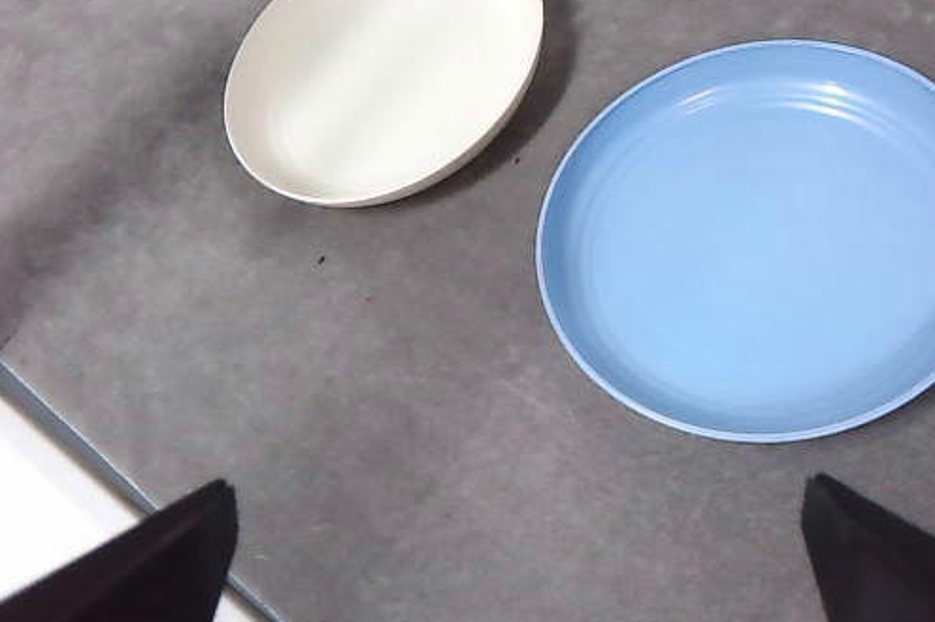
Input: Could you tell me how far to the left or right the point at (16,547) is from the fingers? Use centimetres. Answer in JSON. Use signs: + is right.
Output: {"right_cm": -26.5}
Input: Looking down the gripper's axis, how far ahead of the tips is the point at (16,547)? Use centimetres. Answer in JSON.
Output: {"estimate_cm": 26.8}
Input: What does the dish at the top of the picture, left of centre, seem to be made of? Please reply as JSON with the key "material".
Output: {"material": "plastic"}
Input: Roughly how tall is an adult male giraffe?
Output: An adult male giraffe is usually about 5 to 5.5 metres tall.
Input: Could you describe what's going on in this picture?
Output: A cream-coloured dish and a round blue plate, both empty, sit on a mottled grey surface. Two dark gripper fingers reach in from the bottom corners, and a bright white area shows past the surface's edge at the lower left.
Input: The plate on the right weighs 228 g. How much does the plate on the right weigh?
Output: The plate on the right weighs 228 g.
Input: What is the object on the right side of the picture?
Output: It is a round blue plate with a raised rim.
